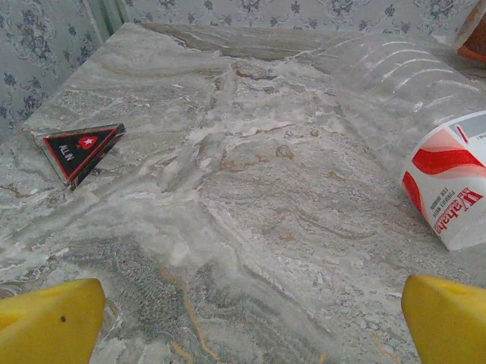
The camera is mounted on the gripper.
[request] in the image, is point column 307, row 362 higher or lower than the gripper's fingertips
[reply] Lower
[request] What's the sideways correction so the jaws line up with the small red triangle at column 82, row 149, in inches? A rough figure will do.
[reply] 5in left
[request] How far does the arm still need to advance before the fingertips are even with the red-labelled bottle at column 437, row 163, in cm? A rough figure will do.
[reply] 8cm
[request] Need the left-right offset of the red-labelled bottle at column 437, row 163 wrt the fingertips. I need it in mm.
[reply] 102mm right
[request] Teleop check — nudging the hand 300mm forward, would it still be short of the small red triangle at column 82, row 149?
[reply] No
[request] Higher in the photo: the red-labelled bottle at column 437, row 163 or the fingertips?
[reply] The red-labelled bottle at column 437, row 163
